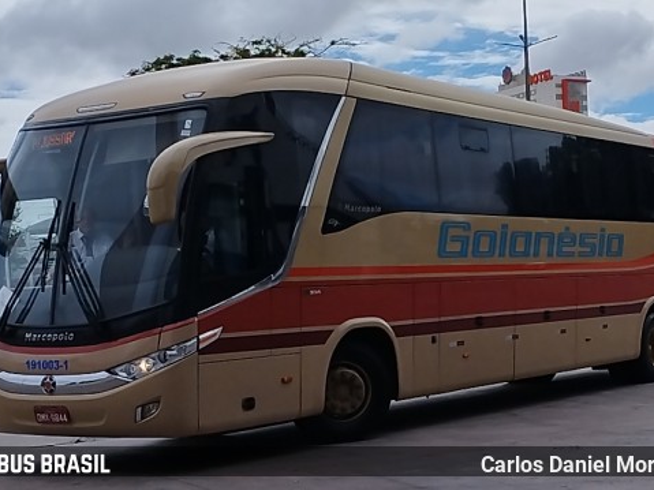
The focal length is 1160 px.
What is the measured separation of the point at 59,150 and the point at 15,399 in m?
2.26

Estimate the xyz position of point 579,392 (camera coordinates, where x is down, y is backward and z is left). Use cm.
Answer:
(206, -1618, -354)

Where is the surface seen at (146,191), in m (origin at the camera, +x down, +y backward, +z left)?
(-0.44, -9.62, 1.49)

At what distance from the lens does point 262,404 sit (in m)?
10.2

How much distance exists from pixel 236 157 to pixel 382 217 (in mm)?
2102

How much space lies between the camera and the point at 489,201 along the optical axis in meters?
13.4

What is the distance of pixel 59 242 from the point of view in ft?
32.5

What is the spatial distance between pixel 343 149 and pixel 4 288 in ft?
11.3

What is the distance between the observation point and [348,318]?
11233 millimetres

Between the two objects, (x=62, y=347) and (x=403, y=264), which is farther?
(x=403, y=264)

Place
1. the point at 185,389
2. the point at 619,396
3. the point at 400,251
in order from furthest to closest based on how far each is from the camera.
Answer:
the point at 619,396
the point at 400,251
the point at 185,389

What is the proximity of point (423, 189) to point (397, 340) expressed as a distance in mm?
1685

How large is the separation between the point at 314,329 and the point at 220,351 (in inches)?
49.6

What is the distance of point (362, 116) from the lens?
11.6 metres

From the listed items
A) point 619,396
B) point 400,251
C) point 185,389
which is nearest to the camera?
point 185,389

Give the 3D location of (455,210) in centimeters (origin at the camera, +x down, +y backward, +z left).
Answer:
(-38, -1286, -143)

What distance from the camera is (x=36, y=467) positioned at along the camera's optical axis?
10.8 m

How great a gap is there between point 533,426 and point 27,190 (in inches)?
235

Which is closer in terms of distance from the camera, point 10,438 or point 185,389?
point 185,389

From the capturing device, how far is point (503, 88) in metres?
66.5

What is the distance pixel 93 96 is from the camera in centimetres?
1080

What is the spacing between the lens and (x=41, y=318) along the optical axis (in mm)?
9793

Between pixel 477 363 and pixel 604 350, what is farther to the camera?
pixel 604 350
